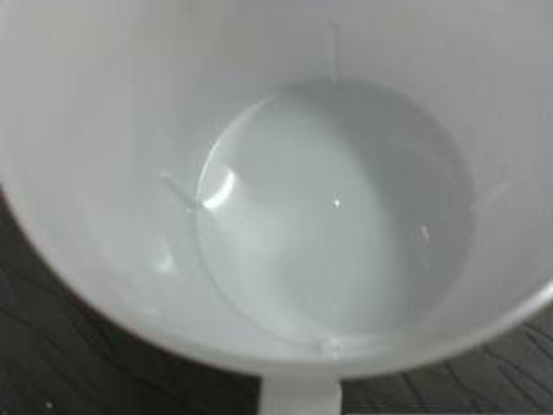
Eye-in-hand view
[request] From this vantage point, how far off is point x=332, y=44? Reply in plain English.
[reply] About 4.6 inches from the camera.
[request] From this vantage point, how far off is point x=66, y=350? Reply in plain English.
[reply] About 5.2 inches from the camera.
[request] From this vantage point, how far off is point x=336, y=42? Reply in plain English.
[reply] About 4.6 inches from the camera.
[request] From this vantage point, how far off is point x=237, y=149? Reply in plain English.
[reply] About 5.1 inches from the camera.
